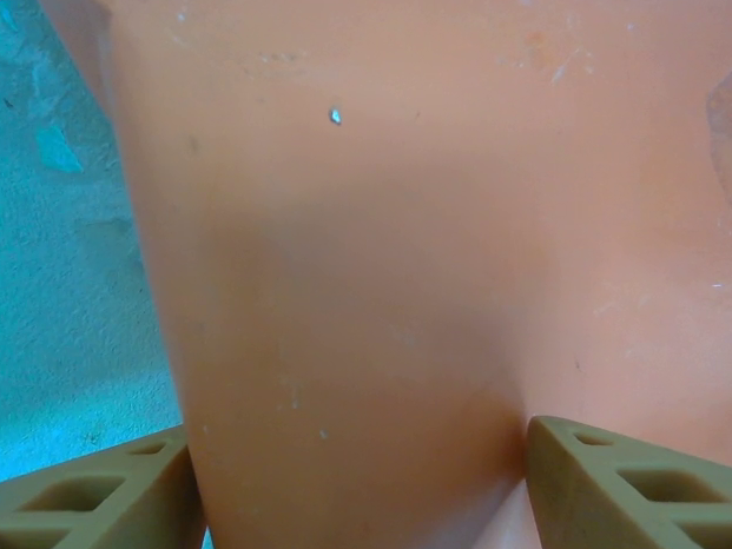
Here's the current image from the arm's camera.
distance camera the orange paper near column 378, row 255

about 0.077 m

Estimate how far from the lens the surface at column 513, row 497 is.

about 0.091 m

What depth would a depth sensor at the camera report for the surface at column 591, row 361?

about 0.098 m

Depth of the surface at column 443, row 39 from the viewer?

about 0.083 m

